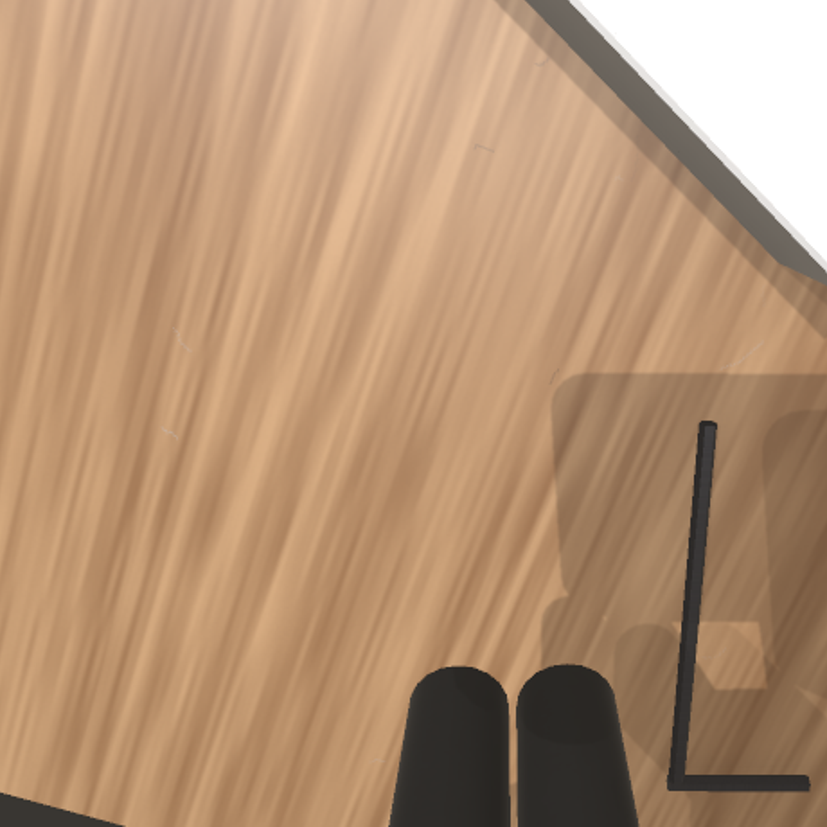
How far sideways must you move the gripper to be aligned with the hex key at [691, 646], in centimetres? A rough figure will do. right by 3
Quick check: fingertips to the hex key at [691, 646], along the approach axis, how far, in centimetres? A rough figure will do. 6
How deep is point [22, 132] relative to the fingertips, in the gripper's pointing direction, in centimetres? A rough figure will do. 6
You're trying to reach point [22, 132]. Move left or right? left
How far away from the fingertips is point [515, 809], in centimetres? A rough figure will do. 9
